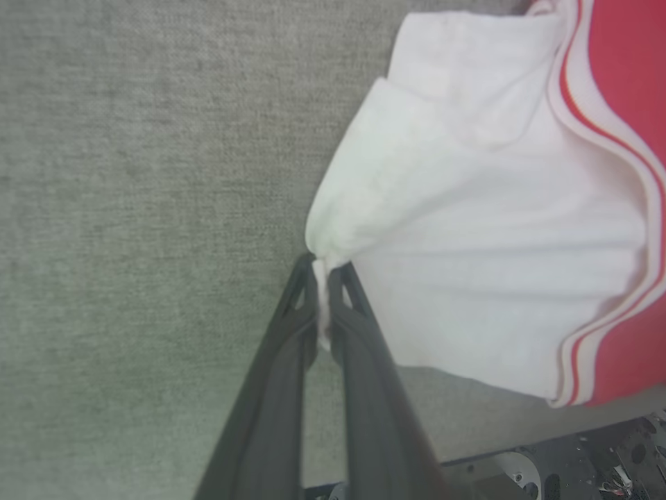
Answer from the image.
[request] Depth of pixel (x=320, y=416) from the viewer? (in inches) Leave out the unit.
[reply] 4.7
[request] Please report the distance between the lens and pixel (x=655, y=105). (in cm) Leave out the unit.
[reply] 10.9
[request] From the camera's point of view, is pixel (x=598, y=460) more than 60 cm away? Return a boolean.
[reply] False
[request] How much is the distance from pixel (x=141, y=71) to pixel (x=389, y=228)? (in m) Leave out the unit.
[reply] 0.080
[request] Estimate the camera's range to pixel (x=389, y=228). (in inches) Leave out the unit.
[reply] 4.0
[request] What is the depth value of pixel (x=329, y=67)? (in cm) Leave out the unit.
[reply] 9.6
